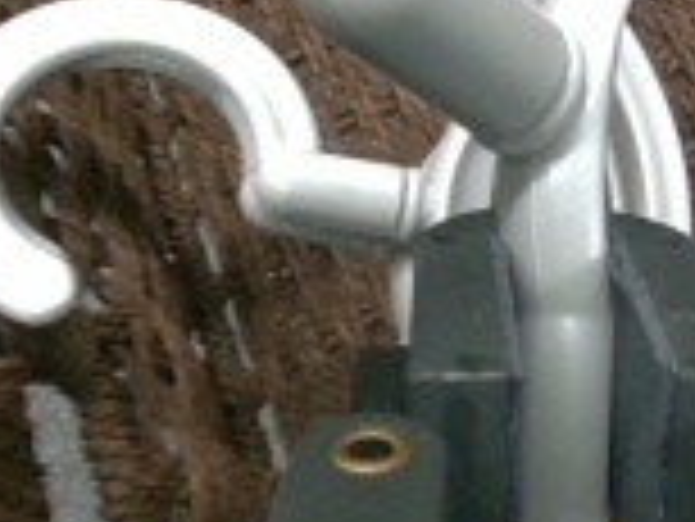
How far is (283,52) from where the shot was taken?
0.263 m

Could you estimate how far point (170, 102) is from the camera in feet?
0.880

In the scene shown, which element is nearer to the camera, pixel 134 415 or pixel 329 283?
pixel 134 415

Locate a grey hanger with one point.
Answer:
(556,156)

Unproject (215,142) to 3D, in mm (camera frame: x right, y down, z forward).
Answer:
(-33, -31, 261)

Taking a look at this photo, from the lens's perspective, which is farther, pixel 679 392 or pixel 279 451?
pixel 279 451

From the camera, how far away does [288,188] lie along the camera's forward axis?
172 mm

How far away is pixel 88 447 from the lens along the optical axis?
181 millimetres

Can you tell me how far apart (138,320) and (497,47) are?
13.3cm

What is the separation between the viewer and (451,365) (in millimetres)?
79

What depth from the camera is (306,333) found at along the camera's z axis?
0.785 ft

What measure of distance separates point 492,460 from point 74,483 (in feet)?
0.410

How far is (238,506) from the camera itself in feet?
0.674

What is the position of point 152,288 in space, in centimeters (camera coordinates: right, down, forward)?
(-4.0, 0.6, 21.3)

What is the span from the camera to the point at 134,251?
8.39 inches

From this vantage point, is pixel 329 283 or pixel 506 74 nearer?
pixel 506 74

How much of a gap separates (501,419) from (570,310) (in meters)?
0.020
